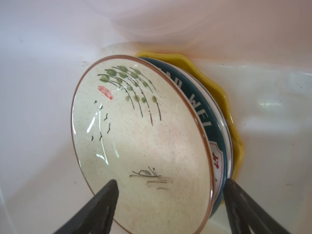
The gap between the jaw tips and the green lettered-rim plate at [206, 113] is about 5.9 centimetres.
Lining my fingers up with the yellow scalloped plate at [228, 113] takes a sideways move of 5.5 centimetres right.
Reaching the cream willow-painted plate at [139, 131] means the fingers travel 3.3 centimetres left, 0.3 centimetres up and 6.0 centimetres forward.
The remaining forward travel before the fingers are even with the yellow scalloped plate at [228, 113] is 4.3 centimetres.
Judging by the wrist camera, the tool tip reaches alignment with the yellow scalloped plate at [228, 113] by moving up.
